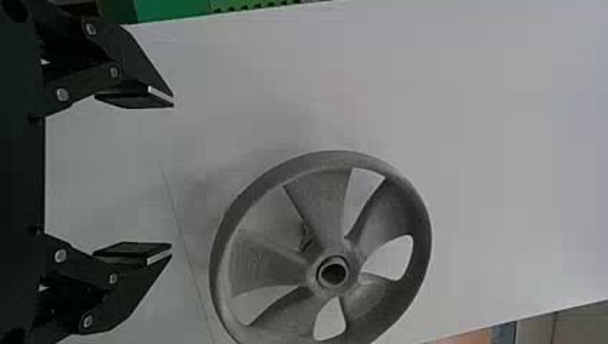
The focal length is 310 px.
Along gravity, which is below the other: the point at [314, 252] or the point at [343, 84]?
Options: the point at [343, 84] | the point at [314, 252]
the point at [343, 84]
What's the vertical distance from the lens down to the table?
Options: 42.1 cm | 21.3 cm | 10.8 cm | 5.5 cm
42.1 cm
